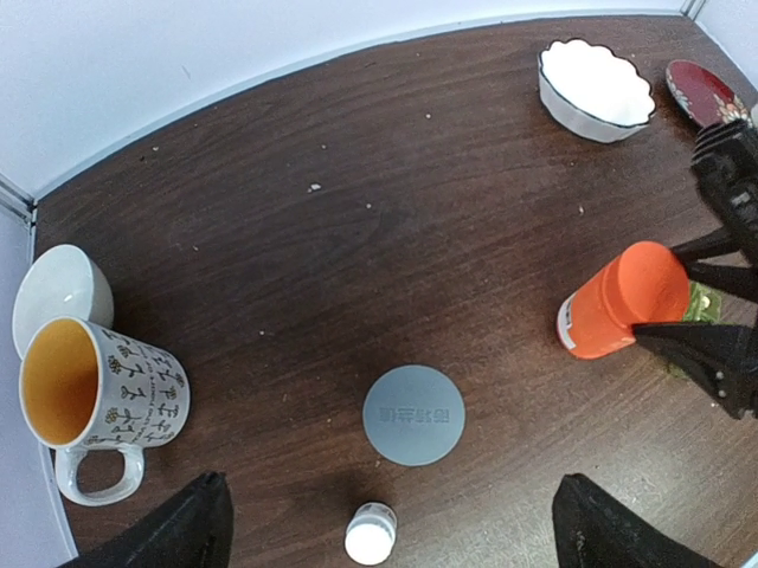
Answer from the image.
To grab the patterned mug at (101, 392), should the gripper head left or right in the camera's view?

left

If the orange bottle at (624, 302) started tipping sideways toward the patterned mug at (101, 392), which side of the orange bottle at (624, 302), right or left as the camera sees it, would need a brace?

left

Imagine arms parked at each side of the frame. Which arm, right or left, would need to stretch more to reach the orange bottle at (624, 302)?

left

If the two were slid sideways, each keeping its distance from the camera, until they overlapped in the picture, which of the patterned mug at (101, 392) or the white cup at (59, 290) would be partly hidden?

the white cup

